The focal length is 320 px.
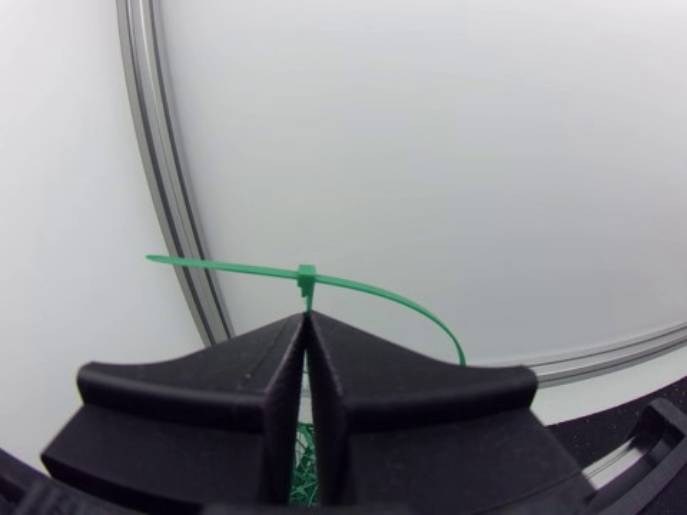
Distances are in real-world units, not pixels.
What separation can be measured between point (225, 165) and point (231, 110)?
70mm

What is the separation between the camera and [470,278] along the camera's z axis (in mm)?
415

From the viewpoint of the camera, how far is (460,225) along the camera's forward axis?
1.248 ft

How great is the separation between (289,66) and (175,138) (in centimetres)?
16.3

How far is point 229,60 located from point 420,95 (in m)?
0.22

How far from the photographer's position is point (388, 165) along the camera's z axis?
35.4cm

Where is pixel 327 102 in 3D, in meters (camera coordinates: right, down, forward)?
(-0.015, -0.168, 0.324)

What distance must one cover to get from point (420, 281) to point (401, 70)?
26.2cm

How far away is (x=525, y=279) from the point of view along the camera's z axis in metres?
0.41

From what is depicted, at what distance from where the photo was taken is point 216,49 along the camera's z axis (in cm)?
29.8

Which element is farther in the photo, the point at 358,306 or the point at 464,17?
the point at 358,306

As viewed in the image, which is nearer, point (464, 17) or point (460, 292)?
point (464, 17)

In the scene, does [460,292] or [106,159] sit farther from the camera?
[460,292]

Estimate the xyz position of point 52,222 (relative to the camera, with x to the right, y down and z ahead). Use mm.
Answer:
(-254, -26, 199)

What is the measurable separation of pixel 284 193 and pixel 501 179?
0.868ft

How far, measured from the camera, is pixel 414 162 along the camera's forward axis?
13.74 inches

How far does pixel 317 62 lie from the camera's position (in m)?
0.30

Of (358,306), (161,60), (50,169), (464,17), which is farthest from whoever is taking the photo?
(358,306)

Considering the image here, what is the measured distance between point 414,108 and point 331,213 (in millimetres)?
160

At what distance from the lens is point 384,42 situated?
284mm

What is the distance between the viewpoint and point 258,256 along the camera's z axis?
17.05 inches

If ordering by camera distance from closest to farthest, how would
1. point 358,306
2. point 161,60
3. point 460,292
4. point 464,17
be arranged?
1. point 464,17
2. point 161,60
3. point 460,292
4. point 358,306

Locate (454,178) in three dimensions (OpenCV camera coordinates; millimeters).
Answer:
(130, -89, 353)
